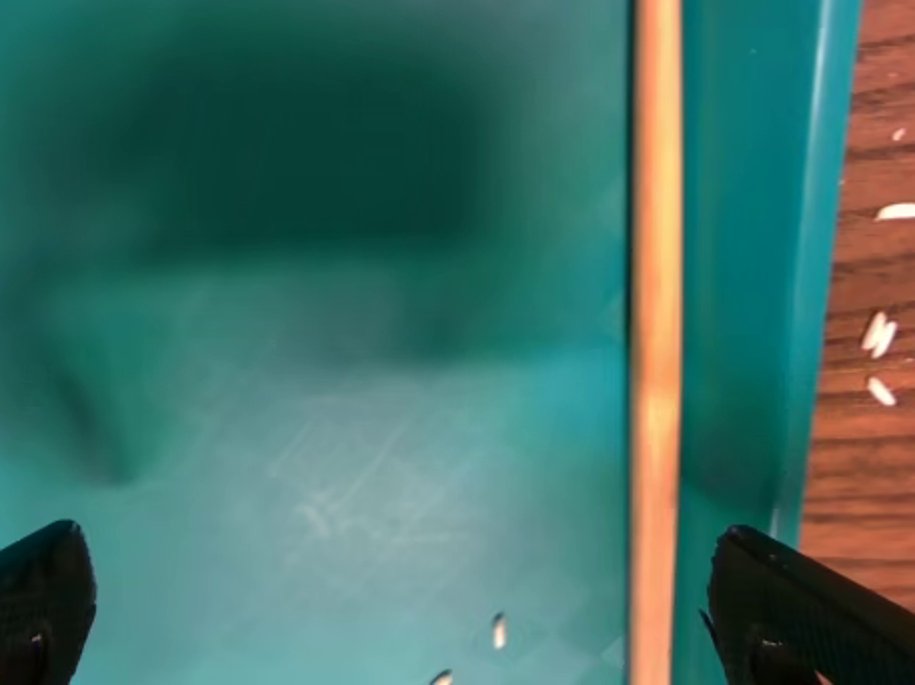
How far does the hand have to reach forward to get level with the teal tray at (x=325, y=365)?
1.9 centimeters
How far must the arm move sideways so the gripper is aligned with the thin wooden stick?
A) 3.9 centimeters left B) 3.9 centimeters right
B
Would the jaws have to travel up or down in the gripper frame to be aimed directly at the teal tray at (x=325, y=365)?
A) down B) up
B
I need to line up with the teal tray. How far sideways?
1.2 centimeters left
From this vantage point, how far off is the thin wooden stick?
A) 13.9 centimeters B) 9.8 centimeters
B
